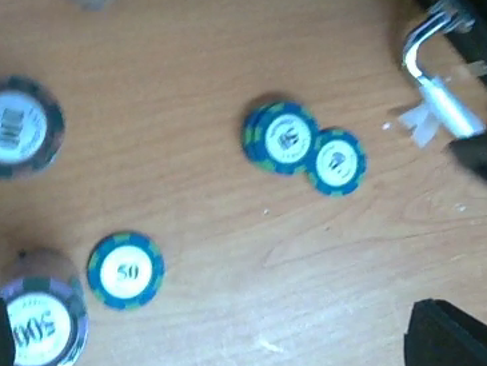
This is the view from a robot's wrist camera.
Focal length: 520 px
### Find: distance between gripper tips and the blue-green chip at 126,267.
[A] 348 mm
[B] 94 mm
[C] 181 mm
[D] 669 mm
C

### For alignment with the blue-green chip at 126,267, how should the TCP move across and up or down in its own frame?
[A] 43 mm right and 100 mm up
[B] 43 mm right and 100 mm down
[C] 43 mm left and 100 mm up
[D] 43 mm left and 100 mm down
D

